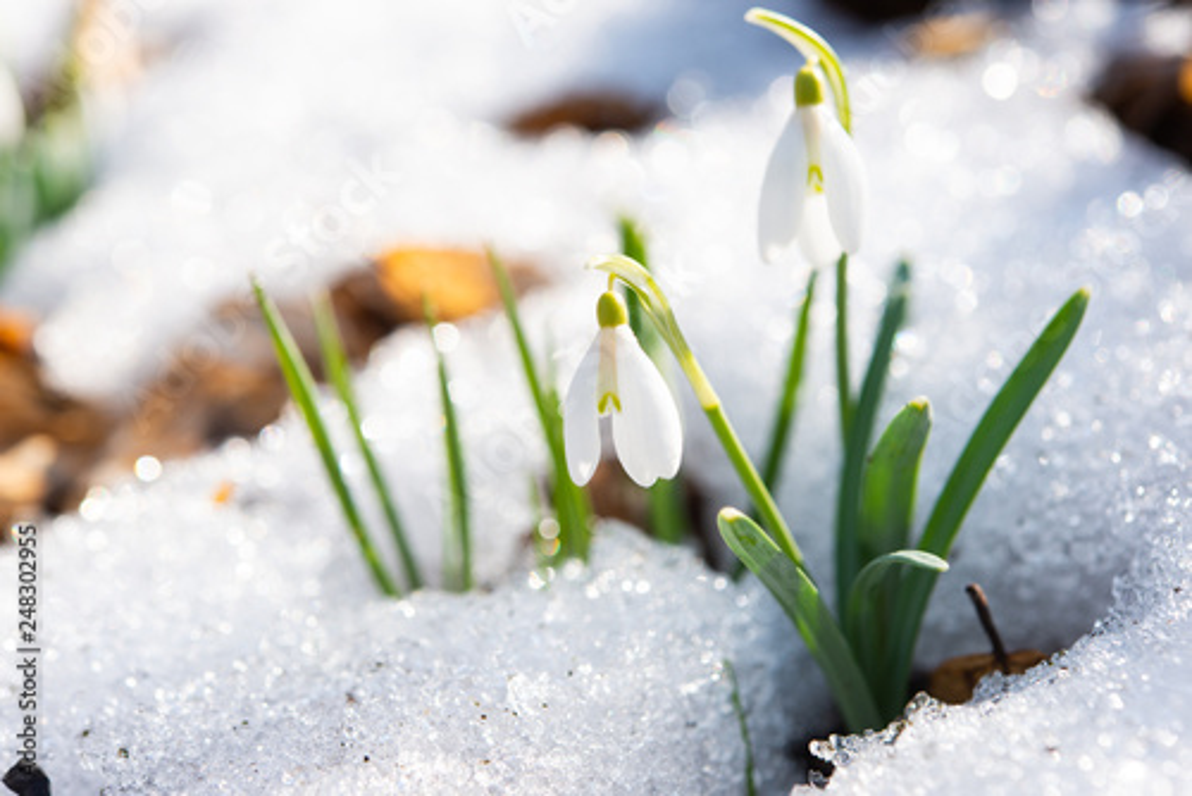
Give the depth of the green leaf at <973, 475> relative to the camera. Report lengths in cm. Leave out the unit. 27.4
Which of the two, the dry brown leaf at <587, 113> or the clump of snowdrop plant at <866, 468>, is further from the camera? dry brown leaf
